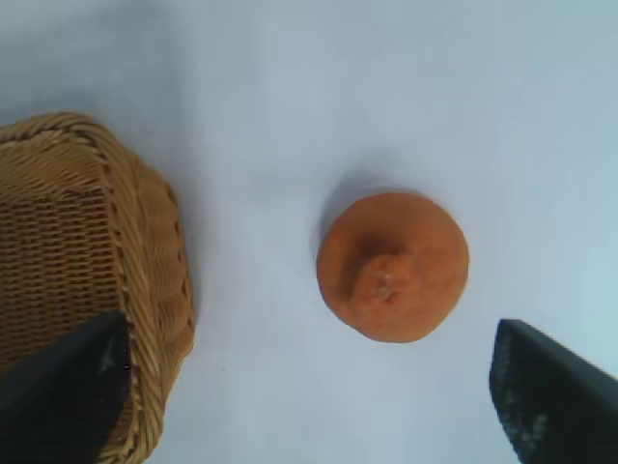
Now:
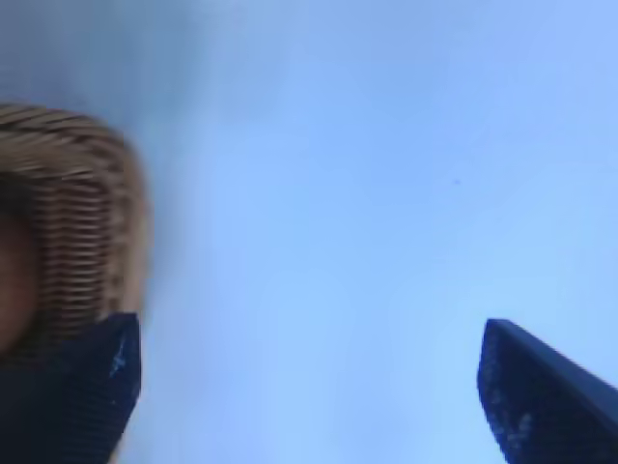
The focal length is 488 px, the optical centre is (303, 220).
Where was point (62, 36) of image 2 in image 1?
[100, 49]
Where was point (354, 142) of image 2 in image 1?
[351, 63]
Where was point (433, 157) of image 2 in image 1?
[434, 53]
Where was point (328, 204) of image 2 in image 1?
[341, 130]
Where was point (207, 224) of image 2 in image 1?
[238, 176]
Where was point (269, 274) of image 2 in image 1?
[302, 210]
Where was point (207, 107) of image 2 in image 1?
[215, 72]
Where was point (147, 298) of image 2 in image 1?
[205, 253]
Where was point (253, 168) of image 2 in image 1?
[265, 114]
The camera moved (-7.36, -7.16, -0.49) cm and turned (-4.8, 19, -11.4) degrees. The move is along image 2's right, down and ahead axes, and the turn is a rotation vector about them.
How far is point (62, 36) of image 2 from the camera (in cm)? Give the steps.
In image 1: (100, 49)
Lens distortion: small
With the camera's turn undone = (100, 49) rotated by (4.8, -19, 11.4) degrees = (-86, -109)
Parallax in x = -86 - 62 = -148 px
Pixels from centre = -86 - 303 = -389 px
Depth = (focal length × move right - pixels from centre × move ahead) / parallax = (488 × (-7.36) - (-389) × (-0.49)) / (-148) = (-3591.68 - 190.61) / (-148) = -3782.29 / (-148) = 25.6 cm
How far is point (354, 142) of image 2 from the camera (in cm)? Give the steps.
In image 1: (351, 63)
Lens distortion: small
With the camera's turn undone = (351, 63) rotated by (4.8, -19, 11.4) degrees = (223, 11)
Parallax in x = 223 - 354 = -131 px
Pixels from centre = 223 - 303 = -80 px
Depth = (focal length × move right - pixels from centre × move ahead) / parallax = (488 × (-7.36) - (-80) × (-0.49)) / (-131) = (-3591.68 - 39.2) / (-131) = -3630.88 / (-131) = 27.7 cm
